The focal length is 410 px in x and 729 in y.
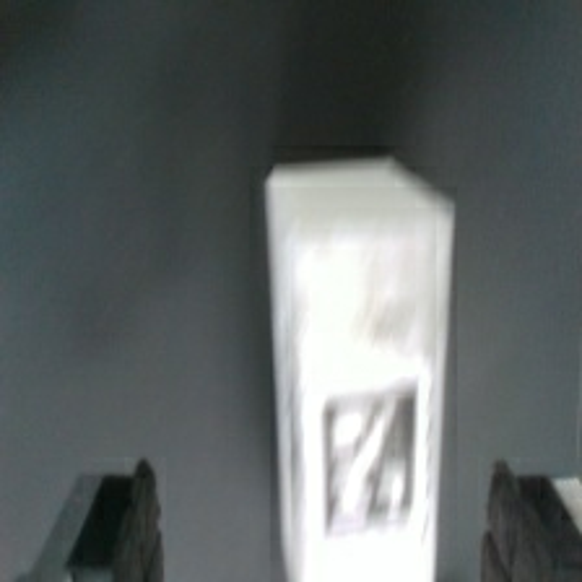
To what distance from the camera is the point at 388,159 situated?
10.9cm

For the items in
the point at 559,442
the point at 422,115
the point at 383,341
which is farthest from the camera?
the point at 559,442

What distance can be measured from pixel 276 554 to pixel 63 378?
6.6 centimetres

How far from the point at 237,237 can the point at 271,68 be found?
0.025 meters

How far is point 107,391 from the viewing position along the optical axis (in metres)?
0.106

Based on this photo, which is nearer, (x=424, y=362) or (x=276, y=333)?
(x=424, y=362)

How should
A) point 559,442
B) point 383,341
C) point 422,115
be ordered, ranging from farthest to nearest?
point 559,442 → point 422,115 → point 383,341

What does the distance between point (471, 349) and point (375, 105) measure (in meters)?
0.051

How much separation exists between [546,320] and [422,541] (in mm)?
60

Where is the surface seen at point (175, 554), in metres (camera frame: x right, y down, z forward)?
(-0.035, 0.044, 0.119)

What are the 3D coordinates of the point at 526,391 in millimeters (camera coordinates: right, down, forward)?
(72, 18, 128)

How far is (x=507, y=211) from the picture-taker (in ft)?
0.378

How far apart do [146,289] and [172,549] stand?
4.5cm

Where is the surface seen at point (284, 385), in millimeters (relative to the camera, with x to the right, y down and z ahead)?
(-3, 14, 106)

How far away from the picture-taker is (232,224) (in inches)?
4.09

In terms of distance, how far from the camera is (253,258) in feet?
0.348

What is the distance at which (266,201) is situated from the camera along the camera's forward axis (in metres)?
0.105

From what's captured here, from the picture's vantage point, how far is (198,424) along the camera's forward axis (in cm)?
11.2

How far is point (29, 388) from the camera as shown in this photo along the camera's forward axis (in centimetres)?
10.3

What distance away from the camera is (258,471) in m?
0.119

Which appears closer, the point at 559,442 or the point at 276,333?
the point at 276,333

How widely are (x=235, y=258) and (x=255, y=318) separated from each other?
1.1cm

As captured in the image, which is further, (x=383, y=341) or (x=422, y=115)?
(x=422, y=115)
